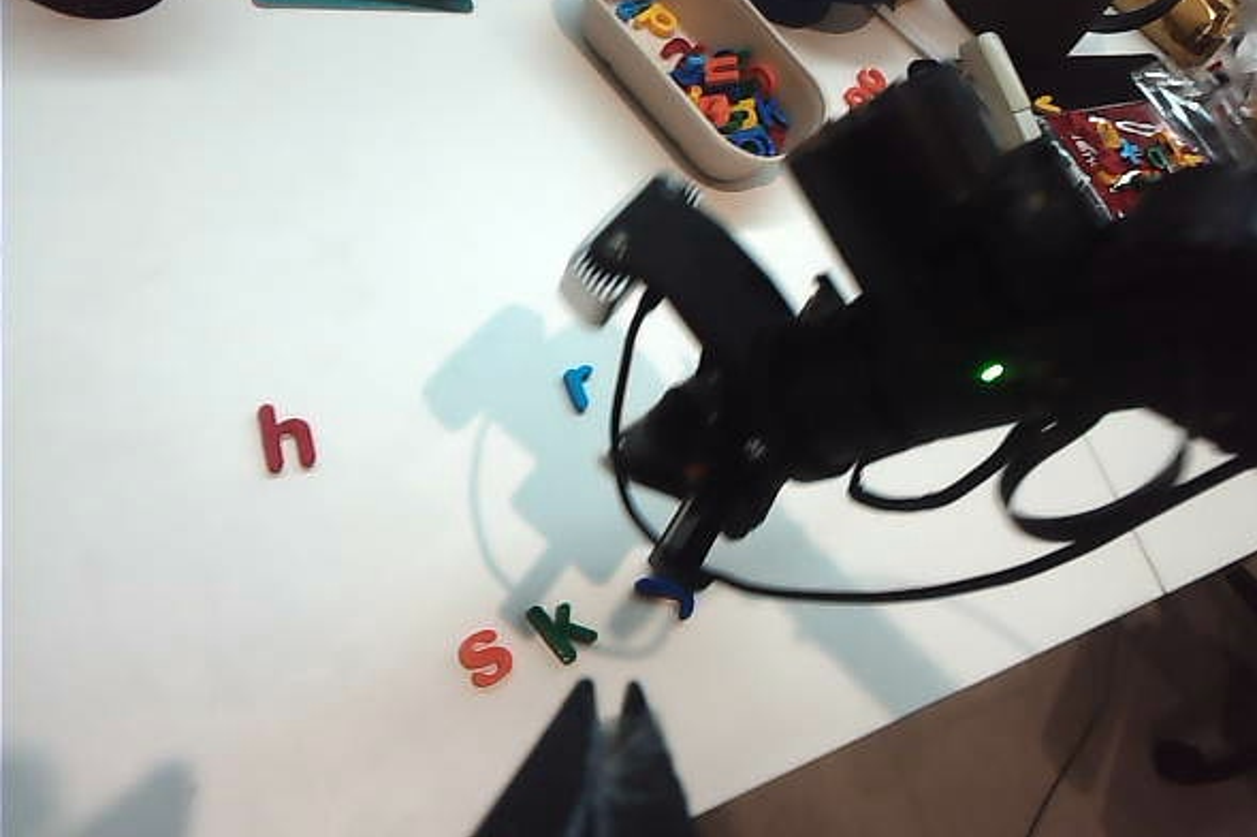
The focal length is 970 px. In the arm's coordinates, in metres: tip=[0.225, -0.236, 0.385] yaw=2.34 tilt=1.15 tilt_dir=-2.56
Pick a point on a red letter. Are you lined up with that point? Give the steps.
Red letter: pixel (476, 652)
Where the gripper would land, going straight down: below the picture
Error right in the picture ≈ 0.053 m
Error up in the picture ≈ 0.106 m
Picture right, in the arm's axes = (cos(yaw), sin(yaw)) = (cos(2.34), sin(2.34)) = (-0.696, 0.718)
Picture up, in the arm's axes = (-sin(yaw), cos(yaw)) = (-0.718, -0.696)
Move = error right × picture right + error up × picture up = 0.053 × (-0.696, 0.718) + 0.106 × (-0.718, -0.696) = (-0.113, -0.036) m
Goal = tip + move = (0.225, -0.236) + (-0.113, -0.036) = (0.112, -0.272) m
Distance to move = √((-0.113)² + (-0.036)²) = 0.119 m
Lined up (within 0.02 m)? 0.119 ≥ 0.02, so no
